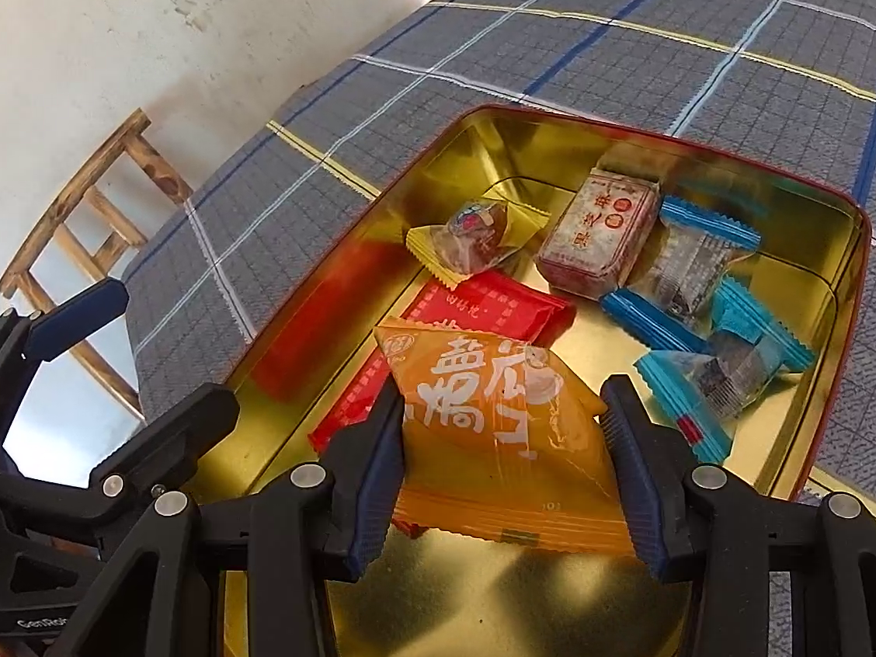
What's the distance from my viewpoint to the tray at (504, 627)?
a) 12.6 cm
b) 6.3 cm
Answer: a) 12.6 cm
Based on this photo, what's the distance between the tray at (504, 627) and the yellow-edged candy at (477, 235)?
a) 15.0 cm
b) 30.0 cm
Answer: a) 15.0 cm
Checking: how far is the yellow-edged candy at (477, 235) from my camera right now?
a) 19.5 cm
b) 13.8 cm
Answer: a) 19.5 cm
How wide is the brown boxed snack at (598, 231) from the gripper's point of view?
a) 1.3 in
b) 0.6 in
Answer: a) 1.3 in
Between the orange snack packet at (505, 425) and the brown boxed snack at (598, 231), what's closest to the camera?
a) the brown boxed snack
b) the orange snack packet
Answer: b) the orange snack packet
